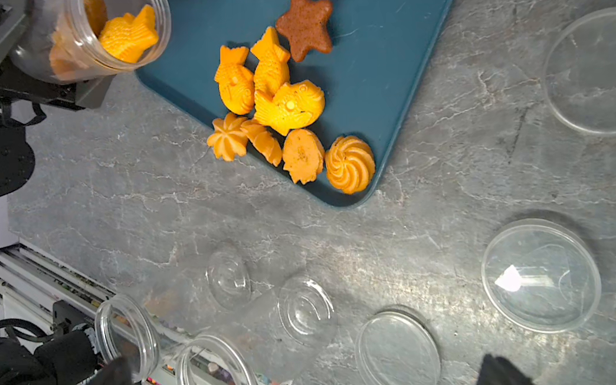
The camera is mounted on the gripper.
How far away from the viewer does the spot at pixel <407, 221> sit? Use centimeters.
I'd estimate 30.0cm.
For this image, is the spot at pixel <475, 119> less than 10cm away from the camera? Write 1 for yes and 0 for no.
0
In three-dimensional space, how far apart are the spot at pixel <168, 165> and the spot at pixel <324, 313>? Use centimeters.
roughly 22.6cm
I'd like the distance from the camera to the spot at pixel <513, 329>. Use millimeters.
Approximately 276mm.
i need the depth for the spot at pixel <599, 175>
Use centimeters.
23.4cm.
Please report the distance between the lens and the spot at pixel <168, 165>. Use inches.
It's 17.2in away.
